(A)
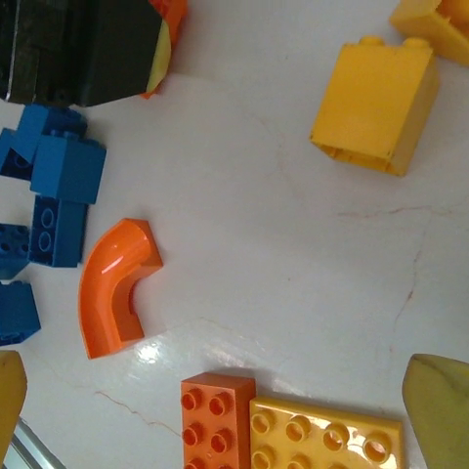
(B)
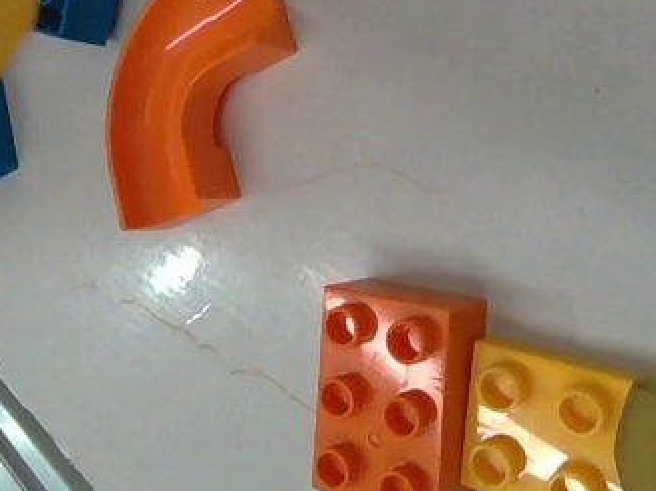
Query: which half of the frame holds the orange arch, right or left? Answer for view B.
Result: left
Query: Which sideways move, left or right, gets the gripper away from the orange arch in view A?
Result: right
